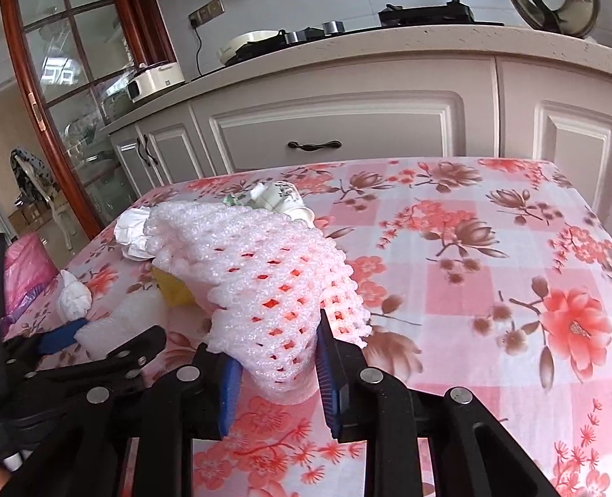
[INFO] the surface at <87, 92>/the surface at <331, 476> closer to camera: the surface at <331, 476>
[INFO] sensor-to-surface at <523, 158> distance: 34.9 cm
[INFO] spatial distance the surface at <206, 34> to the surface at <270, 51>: 75.3 cm
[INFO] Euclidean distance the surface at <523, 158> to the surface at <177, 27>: 164.8 cm
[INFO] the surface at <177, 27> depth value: 115.0 cm
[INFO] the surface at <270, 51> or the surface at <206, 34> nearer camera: the surface at <270, 51>
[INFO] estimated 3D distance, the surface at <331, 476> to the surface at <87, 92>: 174.4 cm
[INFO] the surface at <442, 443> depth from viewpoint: 6.0 cm
